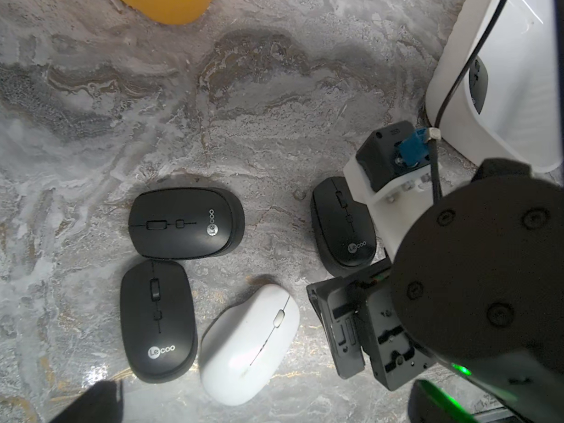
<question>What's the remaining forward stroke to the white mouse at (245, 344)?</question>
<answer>0.133 m</answer>
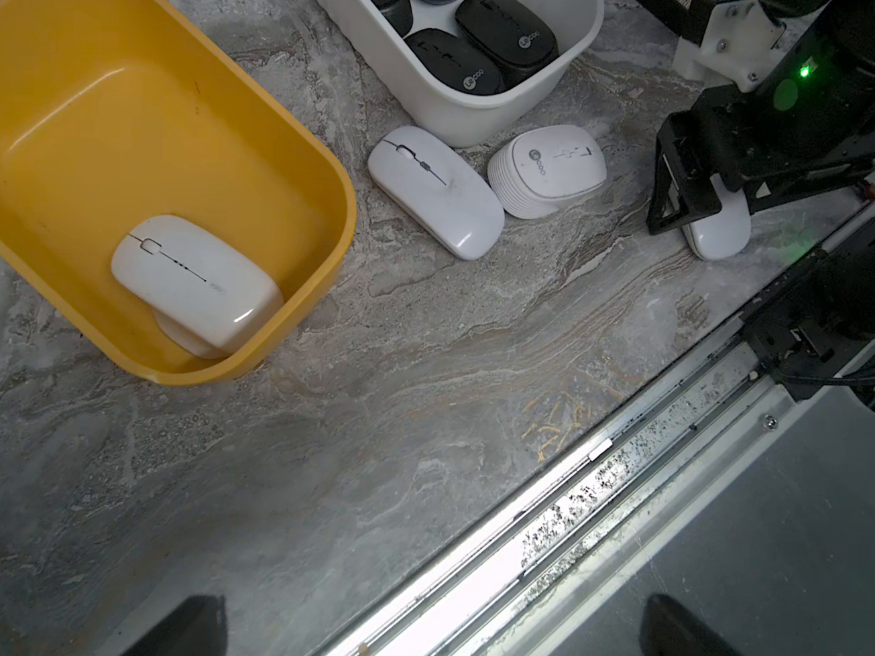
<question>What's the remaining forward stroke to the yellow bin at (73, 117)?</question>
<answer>0.297 m</answer>
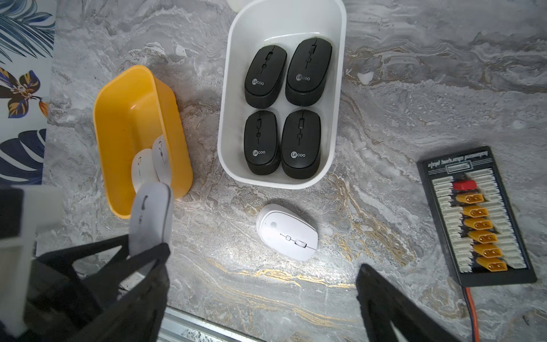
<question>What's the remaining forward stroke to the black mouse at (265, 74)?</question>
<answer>0.265 m</answer>
